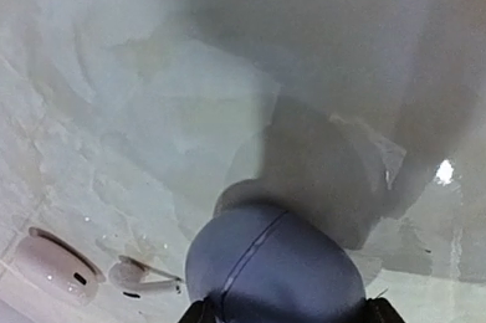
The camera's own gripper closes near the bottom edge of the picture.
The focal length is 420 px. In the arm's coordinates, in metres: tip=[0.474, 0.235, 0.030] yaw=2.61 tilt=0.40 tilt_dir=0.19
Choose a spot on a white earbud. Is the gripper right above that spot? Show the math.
White earbud: at (128, 273)
Where the gripper would land: (289, 320)
Error right in the picture ~ -0.077 m
Error up in the picture ~ -0.057 m (as if seen from straight overhead; perspective puts the point's pixel above the landing spot)
Picture right, in the arm's axes = (cos(yaw), sin(yaw)) = (cos(2.61), sin(2.61)) = (-0.862, 0.507)
Picture up, in the arm's axes = (-sin(yaw), cos(yaw)) = (-0.507, -0.862)
Move = error right * picture right + error up * picture up = -0.077 * (-0.862, 0.507) + (-0.057) * (-0.507, -0.862) = (0.095, 0.010) m
Target = tip + move = (0.474, 0.235) + (0.095, 0.010) = (0.569, 0.245) m
Length of the move = sqrt(0.095**2 + 0.010**2) = 0.096 m
Lined up (within 0.02 m)? 0.096 >= 0.02, so no
